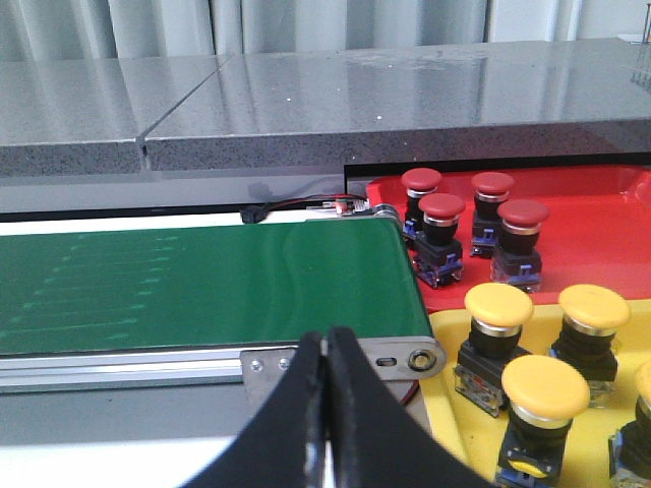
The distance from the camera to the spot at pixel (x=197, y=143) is 21.7in.
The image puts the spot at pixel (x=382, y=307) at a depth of 12.2in.
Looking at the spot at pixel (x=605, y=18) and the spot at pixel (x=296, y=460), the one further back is the spot at pixel (x=605, y=18).
